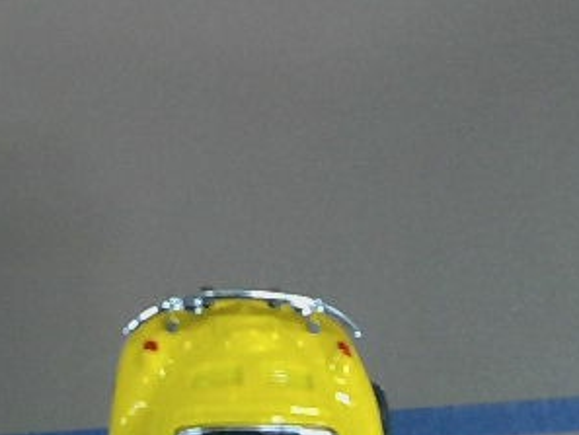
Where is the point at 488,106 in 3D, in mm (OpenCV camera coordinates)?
(57, -33, 271)

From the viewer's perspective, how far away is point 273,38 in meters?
0.264

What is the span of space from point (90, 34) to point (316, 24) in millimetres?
67

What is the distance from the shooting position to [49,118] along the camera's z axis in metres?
0.255

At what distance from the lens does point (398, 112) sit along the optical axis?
26.8 centimetres

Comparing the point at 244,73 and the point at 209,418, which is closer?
the point at 209,418

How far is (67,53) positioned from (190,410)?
0.162 metres

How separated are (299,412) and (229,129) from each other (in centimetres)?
15.1

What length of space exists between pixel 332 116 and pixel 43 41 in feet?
0.287

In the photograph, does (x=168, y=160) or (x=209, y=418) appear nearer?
(x=209, y=418)

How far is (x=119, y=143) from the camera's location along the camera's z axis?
25.8 cm

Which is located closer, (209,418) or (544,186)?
(209,418)

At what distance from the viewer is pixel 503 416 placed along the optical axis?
0.891ft

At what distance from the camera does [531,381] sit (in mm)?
273

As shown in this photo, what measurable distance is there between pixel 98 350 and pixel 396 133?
0.351ft

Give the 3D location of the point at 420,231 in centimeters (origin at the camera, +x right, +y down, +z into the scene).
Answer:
(3.7, 0.4, 26.9)

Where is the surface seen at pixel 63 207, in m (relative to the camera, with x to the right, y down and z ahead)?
(-0.065, -0.003, 0.256)

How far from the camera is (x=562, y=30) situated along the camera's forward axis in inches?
10.79

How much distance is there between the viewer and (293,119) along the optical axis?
264mm

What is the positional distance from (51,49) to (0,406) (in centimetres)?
10.5

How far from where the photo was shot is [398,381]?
0.268 m
